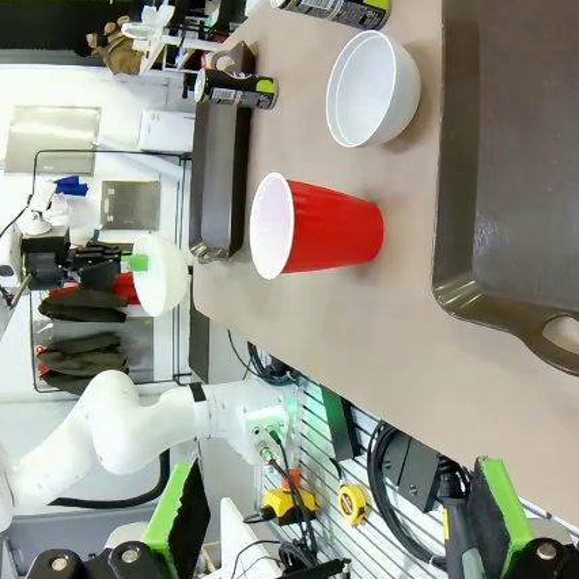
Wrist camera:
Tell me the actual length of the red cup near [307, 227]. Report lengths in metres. 0.128 metres.
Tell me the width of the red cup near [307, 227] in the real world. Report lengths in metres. 0.079 metres.
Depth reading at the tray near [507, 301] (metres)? 0.337 metres.
